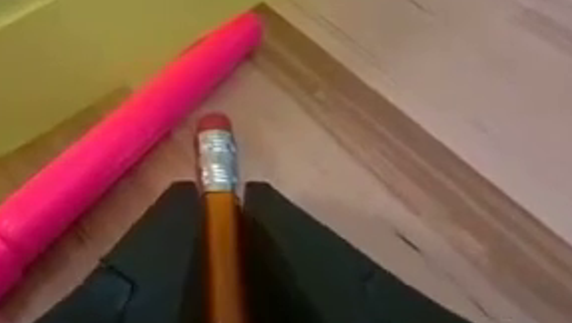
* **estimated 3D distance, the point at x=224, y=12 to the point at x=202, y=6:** 0.01 m
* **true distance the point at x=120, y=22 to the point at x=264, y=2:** 0.05 m
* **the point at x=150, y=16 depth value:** 0.13 m
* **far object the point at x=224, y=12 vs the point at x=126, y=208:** the point at x=224, y=12
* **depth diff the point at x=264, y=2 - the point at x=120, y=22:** 0.04 m
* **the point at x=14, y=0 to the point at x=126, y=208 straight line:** 0.04 m
